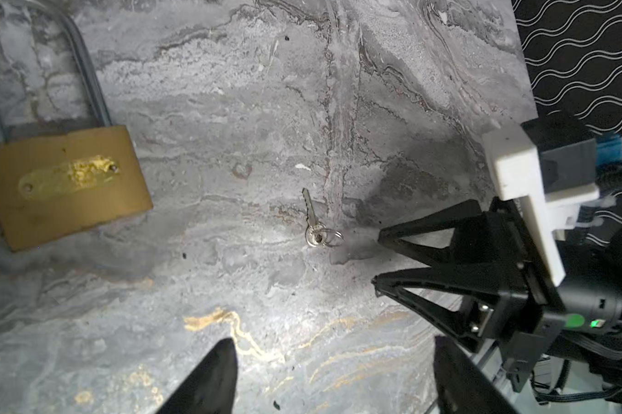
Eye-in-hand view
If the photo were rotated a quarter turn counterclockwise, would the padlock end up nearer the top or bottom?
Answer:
bottom
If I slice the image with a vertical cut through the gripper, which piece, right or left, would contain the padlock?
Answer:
left
